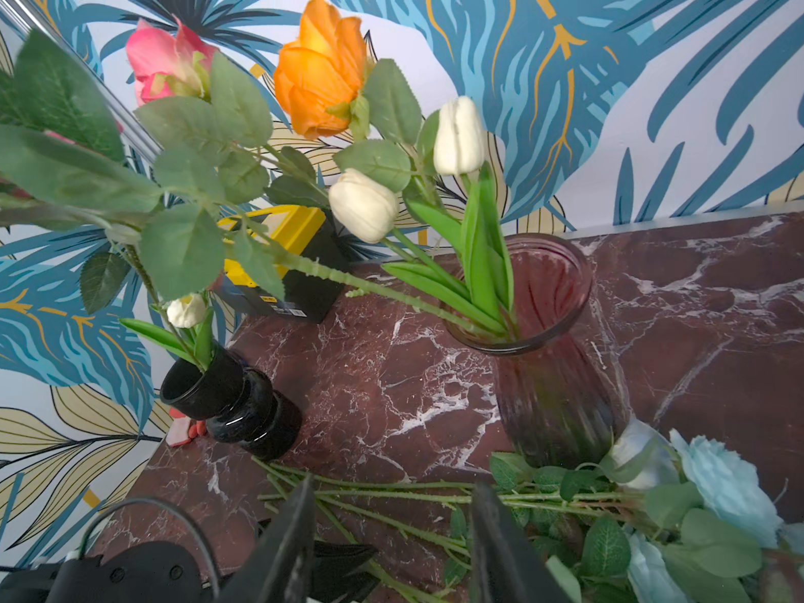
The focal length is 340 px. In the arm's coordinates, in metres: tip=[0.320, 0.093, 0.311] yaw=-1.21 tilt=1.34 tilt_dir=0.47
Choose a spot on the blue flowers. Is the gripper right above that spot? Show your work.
Blue flowers: at (723, 488)
Going straight down, the gripper lands: below the image
Gap right in the image: about 0.136 m
Gap up in the image: about 0.054 m
Image right, in the arm's axes = (cos(yaw), sin(yaw)) = (cos(-1.21), sin(-1.21)) = (0.353, -0.936)
Image up, in the arm's axes = (-sin(yaw), cos(yaw)) = (0.936, 0.353)
Move = gap right * image right + gap up * image up = 0.136 * (0.353, -0.936) + 0.054 * (0.936, 0.353) = (0.099, -0.108) m
Goal = tip + move = (0.320, 0.093) + (0.099, -0.108) = (0.419, -0.015) m
Distance to move = sqrt(0.099^2 + (-0.108)^2) = 0.147 m
Lined up (within 0.02 m)? 0.147 >= 0.02, so no
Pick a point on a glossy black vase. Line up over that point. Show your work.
Glossy black vase: at (245, 407)
Going straight down, the gripper lands: below the image
Gap right in the image: about -0.320 m
Gap up in the image: about 0.229 m
Image right, in the arm's axes = (cos(yaw), sin(yaw)) = (cos(-1.21), sin(-1.21)) = (0.353, -0.936)
Image up, in the arm's axes = (-sin(yaw), cos(yaw)) = (0.936, 0.353)
Move = gap right * image right + gap up * image up = -0.320 * (0.353, -0.936) + 0.229 * (0.936, 0.353) = (0.101, 0.380) m
Goal = tip + move = (0.320, 0.093) + (0.101, 0.380) = (0.421, 0.473) m
Distance to move = sqrt(0.101^2 + 0.380^2) = 0.393 m
Already lined up (within 0.02 m)? 0.393 >= 0.02, so no
